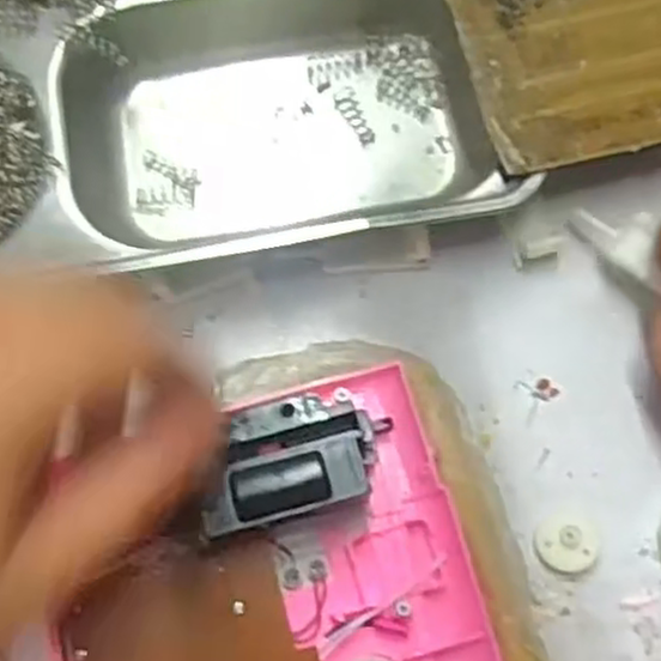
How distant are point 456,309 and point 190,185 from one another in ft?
0.38

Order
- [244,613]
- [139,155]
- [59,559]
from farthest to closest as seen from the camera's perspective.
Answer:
[139,155]
[244,613]
[59,559]

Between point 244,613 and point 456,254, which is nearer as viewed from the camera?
point 244,613

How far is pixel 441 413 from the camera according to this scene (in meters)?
0.29

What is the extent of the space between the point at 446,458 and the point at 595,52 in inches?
6.14

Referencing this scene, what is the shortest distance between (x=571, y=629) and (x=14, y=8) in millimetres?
300

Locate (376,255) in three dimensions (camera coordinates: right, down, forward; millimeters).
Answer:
(18, -29, 333)

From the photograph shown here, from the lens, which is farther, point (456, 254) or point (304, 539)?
point (456, 254)

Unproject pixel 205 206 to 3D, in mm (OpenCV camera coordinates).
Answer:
(-49, -49, 342)

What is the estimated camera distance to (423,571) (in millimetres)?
284

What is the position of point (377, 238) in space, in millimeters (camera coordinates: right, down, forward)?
(18, -35, 332)

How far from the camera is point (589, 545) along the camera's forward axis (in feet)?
1.04

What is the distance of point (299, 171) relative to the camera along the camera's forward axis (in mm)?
347

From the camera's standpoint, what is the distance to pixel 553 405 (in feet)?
1.09

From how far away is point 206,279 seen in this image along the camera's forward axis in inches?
13.20

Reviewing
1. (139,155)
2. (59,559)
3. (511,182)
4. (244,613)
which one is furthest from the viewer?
(139,155)

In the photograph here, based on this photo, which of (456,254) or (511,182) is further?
(456,254)

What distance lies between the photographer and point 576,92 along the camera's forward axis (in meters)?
0.31

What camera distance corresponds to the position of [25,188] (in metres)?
0.30

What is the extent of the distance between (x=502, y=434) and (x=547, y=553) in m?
0.04

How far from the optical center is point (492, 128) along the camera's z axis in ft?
1.00

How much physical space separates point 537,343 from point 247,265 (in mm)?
115

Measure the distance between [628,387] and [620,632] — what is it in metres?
0.09
